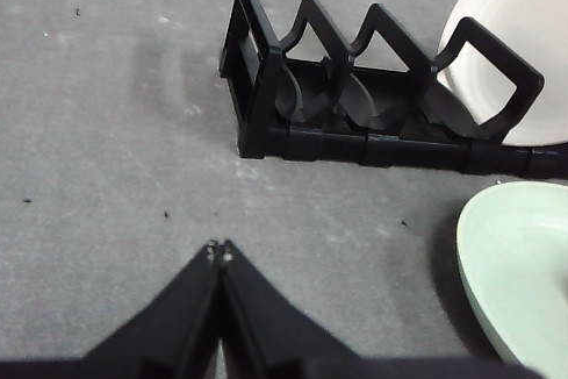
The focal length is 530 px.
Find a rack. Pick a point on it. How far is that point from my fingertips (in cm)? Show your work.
Where the fingertips would meet: pixel (218, 258), depth ≈ 13.3 cm
Rack: pixel (335, 109), depth ≈ 38.3 cm
Ahead = object depth - fingertip depth = 38.3 - 13.3 = 25.0 cm
Right of the fingertips ≈ 8.4 cm
Down from the fingertips ≈ -5.7 cm
Total distance = √(ahead² + right² + down²) = √(25.0² + 8.4² + (-5.7)²) = 27.0 cm
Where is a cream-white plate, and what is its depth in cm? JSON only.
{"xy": [518, 227], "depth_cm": 32.3}
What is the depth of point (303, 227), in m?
0.303
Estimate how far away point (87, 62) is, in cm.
40.0
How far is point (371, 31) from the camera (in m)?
0.412
